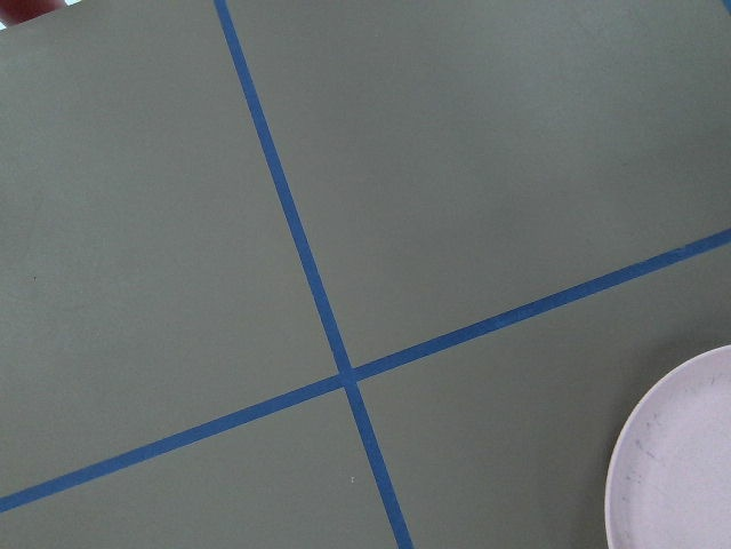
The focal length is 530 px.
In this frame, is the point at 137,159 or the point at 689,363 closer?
the point at 689,363

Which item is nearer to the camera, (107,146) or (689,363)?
(689,363)

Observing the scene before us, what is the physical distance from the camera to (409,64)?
1.434 ft

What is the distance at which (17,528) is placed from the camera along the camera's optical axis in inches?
14.75

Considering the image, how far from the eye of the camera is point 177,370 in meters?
0.39

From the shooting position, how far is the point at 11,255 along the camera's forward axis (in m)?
0.42

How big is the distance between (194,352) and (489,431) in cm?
22.1

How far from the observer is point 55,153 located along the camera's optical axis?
0.44 meters

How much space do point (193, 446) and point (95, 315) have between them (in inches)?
4.98

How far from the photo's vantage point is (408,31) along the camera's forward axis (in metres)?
0.44

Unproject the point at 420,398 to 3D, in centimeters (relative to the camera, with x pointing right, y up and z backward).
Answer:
(3.9, -8.7, -38.1)

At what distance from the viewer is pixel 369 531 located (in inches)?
14.31

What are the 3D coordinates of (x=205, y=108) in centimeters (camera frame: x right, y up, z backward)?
(-13.3, 14.0, -43.8)

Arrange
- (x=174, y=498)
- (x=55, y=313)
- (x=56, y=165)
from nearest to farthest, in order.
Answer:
(x=174, y=498) < (x=55, y=313) < (x=56, y=165)

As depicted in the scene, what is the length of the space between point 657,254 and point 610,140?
0.314 ft

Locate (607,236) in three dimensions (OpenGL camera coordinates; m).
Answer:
(0.181, 0.031, -0.399)

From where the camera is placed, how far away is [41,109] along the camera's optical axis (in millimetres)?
445

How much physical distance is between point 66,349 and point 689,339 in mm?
459

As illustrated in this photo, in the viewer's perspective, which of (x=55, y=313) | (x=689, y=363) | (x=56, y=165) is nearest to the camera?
(x=689, y=363)

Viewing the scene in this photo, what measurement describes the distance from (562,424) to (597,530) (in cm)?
7.2

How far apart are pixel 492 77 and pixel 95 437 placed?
0.41 m

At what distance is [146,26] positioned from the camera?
1.502 feet

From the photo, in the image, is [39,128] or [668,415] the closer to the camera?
[668,415]
